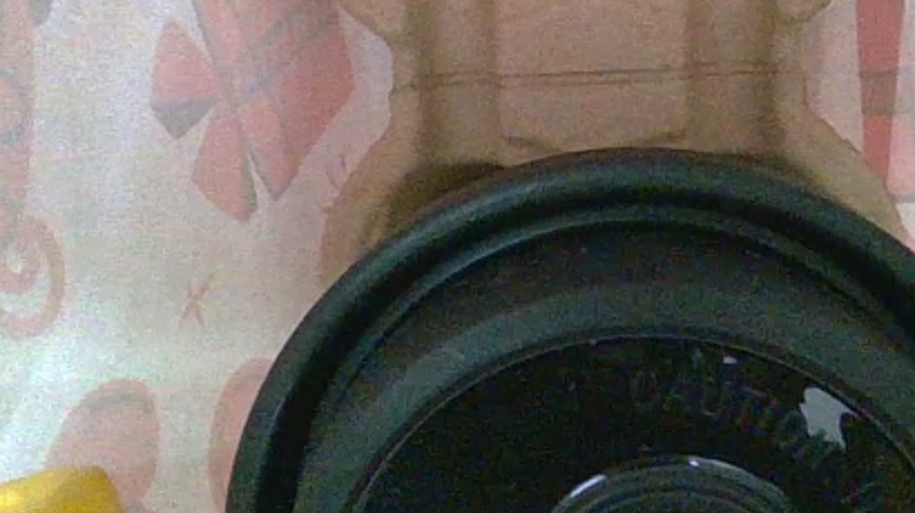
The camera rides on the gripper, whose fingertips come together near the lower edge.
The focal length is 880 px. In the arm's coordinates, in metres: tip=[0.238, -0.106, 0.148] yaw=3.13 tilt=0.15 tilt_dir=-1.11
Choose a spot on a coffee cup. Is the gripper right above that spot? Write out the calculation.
Coffee cup: at (628, 440)
Where the gripper would land: (542, 510)
Offset right in the picture ≈ 0.009 m
Offset up in the picture ≈ 0.014 m
Picture right, in the arm's axes = (cos(yaw), sin(yaw)) = (cos(3.13), sin(3.13)) = (-1.000, 0.012)
Picture up, in the arm's axes = (-sin(yaw), cos(yaw)) = (-0.012, -1.000)
Move = offset right × picture right + offset up × picture up = 0.009 × (-1.000, 0.012) + 0.014 × (-0.012, -1.000) = (-0.009, -0.014) m
Goal = tip + move = (0.238, -0.106) + (-0.009, -0.014) = (0.229, -0.120) m
Distance to move = √((-0.009)² + (-0.014)²) = 0.017 m
Lined up (within 0.02 m)? 0.017 < 0.02, so yes
